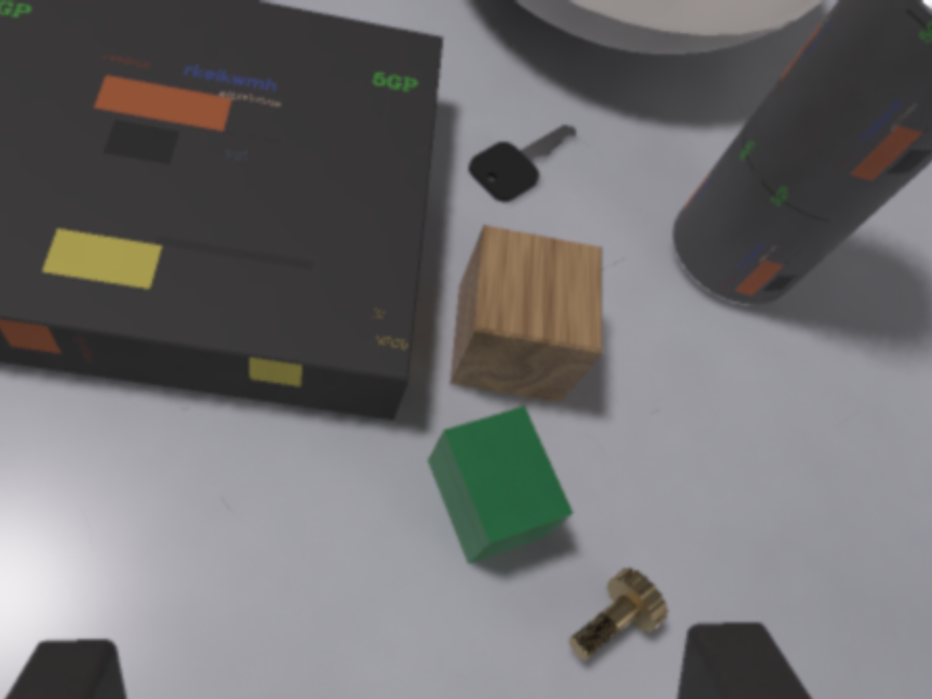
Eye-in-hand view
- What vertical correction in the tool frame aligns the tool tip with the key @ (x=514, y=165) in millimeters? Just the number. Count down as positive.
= -35
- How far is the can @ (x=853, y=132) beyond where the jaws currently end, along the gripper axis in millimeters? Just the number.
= 154
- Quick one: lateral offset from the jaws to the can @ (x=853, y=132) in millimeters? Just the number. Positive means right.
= +134
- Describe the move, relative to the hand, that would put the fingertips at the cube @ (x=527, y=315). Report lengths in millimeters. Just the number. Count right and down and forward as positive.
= [+41, -2, +151]
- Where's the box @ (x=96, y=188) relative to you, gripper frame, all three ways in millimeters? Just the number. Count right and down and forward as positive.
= [-95, -37, +174]
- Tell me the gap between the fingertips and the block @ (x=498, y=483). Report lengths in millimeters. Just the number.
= 131
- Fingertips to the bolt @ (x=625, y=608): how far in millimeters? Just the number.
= 151
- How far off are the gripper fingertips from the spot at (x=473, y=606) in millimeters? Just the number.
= 144
